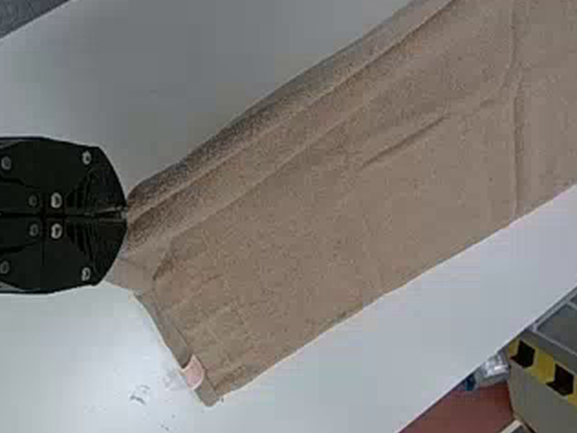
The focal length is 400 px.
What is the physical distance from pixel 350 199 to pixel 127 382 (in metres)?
0.258

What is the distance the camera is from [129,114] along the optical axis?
27.6cm

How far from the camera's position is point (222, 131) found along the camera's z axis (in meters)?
0.308

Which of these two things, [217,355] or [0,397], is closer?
[0,397]

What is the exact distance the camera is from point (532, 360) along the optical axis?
2.102 meters

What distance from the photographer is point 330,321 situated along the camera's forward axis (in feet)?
1.374

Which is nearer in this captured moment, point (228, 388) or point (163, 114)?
point (163, 114)

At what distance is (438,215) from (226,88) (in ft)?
0.869

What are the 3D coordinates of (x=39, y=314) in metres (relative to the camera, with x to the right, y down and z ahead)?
(-0.188, 0.074, 0.286)

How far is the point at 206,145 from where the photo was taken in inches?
12.07

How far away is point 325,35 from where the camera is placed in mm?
315

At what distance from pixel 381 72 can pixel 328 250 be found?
16.6 centimetres

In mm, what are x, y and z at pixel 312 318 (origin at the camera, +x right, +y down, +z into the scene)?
(23, 103, 405)

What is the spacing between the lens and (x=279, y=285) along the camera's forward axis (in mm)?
374

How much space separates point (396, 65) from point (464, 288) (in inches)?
11.51

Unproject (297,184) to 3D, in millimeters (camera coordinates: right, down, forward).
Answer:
(7, -28, 346)

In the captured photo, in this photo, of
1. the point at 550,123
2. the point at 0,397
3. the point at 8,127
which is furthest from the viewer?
the point at 550,123

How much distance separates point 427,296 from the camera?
18.70 inches

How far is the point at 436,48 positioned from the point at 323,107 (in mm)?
123

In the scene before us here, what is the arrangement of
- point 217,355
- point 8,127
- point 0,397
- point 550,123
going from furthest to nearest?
point 550,123
point 217,355
point 0,397
point 8,127

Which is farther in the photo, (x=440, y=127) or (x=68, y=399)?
(x=440, y=127)

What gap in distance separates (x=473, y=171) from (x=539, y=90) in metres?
0.108

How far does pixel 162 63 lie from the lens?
0.273 m
